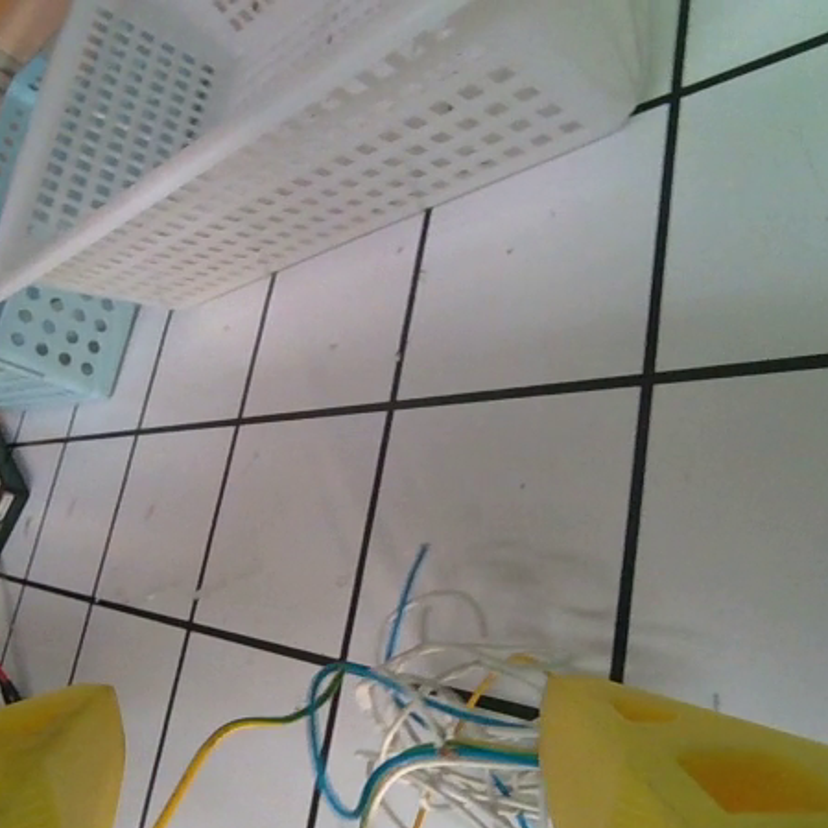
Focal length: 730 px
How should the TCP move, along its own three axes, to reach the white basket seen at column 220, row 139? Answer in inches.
Move 1.2 inches left, 2.3 inches up and 6.9 inches forward.
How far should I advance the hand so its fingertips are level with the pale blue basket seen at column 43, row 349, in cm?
It's 35.1 centimetres.
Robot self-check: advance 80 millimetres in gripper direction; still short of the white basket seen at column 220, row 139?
yes
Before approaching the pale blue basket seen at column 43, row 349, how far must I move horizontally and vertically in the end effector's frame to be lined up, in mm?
Go 165 millimetres left and 69 millimetres down.
